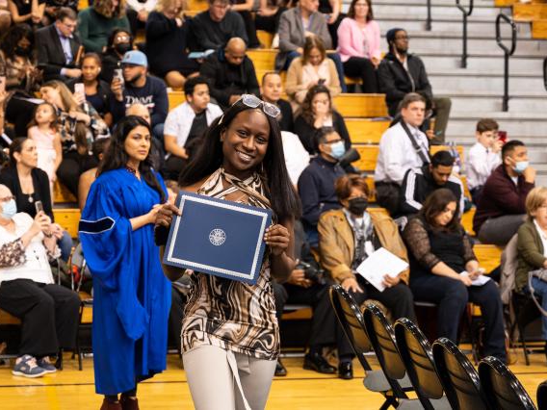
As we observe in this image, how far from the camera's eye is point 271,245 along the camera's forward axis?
5.32 m

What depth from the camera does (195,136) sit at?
1331cm

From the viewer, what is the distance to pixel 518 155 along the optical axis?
13.4 meters

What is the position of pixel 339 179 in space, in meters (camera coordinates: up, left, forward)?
(0.19, -0.49, 11.89)

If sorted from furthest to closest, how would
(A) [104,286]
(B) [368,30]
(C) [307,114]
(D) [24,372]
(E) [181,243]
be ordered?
(B) [368,30] → (C) [307,114] → (D) [24,372] → (A) [104,286] → (E) [181,243]

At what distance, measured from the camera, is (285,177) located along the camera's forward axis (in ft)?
18.1

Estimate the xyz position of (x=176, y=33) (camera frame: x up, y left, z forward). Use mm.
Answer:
(1662, 936, 15424)

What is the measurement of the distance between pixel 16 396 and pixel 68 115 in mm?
3615

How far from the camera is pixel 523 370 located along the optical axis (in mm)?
11648

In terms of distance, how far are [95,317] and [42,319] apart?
2.42 meters

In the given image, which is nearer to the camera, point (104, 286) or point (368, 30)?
point (104, 286)

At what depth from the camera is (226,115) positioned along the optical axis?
5.44 m

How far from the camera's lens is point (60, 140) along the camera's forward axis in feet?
42.0

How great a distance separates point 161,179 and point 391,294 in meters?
3.34

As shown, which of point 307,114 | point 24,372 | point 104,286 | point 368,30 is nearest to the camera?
point 104,286

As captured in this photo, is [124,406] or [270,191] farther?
[124,406]

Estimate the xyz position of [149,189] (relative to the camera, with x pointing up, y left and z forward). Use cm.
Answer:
(8, 66, 847)

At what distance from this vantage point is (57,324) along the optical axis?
35.5 ft

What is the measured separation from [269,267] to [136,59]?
855 cm

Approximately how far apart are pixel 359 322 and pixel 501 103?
10029 mm

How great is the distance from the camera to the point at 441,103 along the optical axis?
1544 centimetres

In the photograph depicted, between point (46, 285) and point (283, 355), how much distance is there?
2.00 meters

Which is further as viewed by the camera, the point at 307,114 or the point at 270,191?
the point at 307,114
